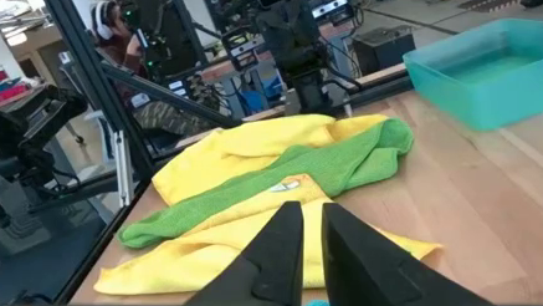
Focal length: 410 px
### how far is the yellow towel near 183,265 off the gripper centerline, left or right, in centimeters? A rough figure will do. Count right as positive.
-12

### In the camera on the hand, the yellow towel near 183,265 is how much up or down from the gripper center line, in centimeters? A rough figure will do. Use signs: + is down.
+21

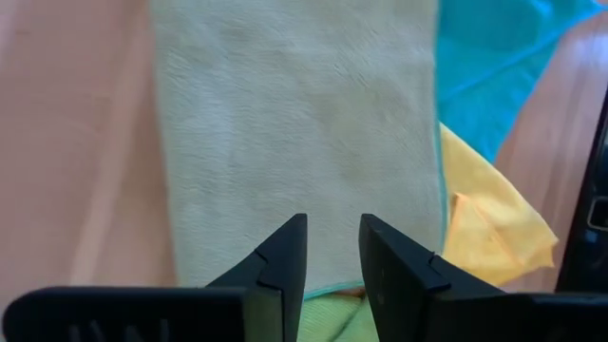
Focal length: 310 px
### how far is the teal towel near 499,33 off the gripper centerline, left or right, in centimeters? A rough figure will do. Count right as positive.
+17

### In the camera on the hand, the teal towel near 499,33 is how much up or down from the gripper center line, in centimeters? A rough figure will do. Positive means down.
-8

